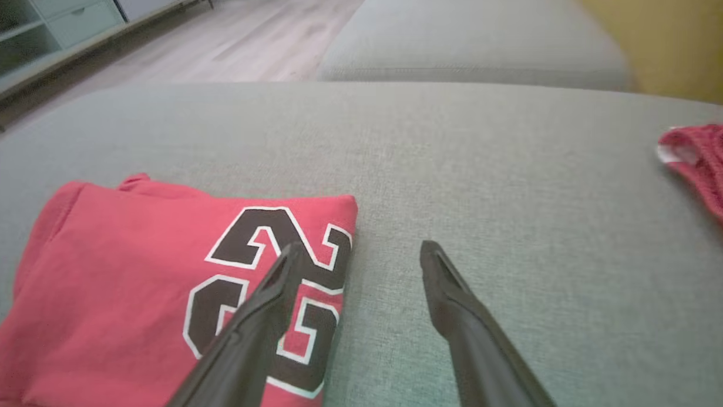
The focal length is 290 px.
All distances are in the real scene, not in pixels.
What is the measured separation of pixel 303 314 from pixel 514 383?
3.96 inches

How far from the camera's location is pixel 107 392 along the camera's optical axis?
0.132 m

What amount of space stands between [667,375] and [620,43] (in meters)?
0.619

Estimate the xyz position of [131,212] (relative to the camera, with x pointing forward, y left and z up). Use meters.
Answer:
(0.180, 0.147, -0.005)

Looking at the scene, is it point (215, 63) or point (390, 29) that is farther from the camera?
point (215, 63)

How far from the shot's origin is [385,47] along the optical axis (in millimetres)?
536

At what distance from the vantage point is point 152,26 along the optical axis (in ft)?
7.966

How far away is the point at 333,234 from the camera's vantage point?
0.541 ft

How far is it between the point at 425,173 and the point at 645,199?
0.155 metres

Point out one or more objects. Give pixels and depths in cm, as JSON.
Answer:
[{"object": "jersey", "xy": [128, 275], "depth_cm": 15.0}]

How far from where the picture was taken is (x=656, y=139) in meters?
0.252

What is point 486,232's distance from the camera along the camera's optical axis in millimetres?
190

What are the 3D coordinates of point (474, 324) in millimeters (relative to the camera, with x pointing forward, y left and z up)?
(69, -28, -30)

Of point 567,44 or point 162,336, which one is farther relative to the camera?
point 567,44

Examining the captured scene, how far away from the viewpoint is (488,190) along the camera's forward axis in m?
0.214

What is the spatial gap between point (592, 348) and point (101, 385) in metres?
0.252

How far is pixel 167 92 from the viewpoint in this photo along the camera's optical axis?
1.393ft

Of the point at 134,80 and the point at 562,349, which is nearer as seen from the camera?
the point at 562,349
